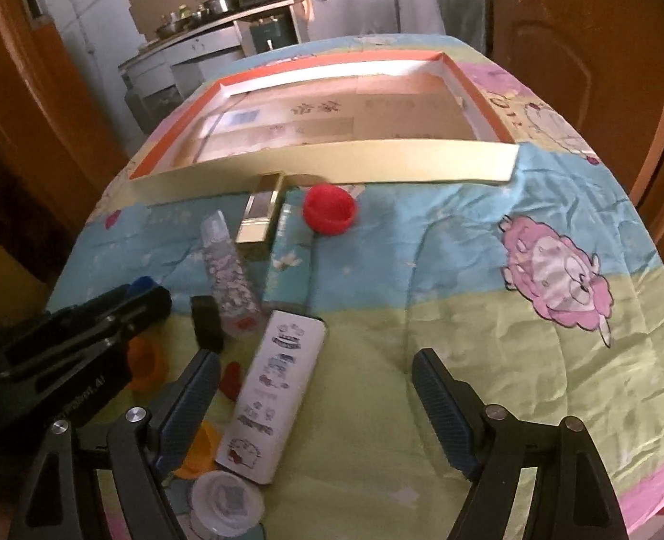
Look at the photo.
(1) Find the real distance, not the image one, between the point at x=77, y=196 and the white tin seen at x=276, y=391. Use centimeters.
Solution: 32.6 centimetres
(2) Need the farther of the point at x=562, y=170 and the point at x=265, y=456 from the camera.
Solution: The point at x=562, y=170
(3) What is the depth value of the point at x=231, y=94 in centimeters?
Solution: 34.1 centimetres
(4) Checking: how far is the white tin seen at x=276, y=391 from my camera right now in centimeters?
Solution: 11.4 centimetres
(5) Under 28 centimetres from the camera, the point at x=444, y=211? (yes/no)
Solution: Yes
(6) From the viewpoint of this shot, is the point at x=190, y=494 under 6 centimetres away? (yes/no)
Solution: No
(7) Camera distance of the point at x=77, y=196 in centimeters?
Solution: 23.8 centimetres
